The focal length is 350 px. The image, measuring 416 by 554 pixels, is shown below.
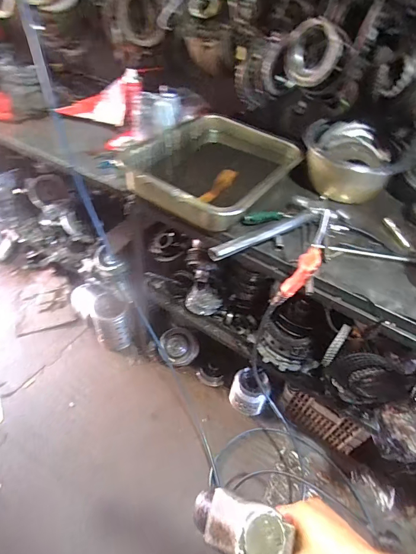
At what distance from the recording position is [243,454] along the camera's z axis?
1397mm

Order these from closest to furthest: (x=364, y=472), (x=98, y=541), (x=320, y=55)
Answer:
1. (x=320, y=55)
2. (x=98, y=541)
3. (x=364, y=472)

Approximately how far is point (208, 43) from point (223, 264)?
2.258 feet

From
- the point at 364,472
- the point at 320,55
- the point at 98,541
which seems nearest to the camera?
the point at 320,55

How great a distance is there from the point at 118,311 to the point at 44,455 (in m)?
0.603

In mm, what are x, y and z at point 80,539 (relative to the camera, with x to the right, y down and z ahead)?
(-420, 869, 1172)

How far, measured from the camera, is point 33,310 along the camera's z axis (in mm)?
1742

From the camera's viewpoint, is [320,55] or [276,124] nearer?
[320,55]

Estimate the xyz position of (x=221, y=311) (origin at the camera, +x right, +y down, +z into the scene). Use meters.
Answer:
(0.046, 0.114, 1.182)

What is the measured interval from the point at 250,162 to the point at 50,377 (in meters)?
1.232

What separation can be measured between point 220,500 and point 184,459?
1.011m

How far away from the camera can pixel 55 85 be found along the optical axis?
5.408 feet

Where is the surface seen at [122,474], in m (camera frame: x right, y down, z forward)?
(-0.308, 0.719, 1.285)

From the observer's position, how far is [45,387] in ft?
5.008

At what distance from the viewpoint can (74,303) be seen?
1.695 meters

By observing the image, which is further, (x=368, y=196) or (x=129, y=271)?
(x=129, y=271)

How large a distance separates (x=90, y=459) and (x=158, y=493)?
0.911ft

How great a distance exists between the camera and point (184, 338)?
1.533 m

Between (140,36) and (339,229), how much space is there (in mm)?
1003

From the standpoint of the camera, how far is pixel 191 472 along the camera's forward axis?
1342mm

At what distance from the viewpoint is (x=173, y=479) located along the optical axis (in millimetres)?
1314

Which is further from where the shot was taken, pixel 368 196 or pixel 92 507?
pixel 92 507

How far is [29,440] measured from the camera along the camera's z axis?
4.494 ft
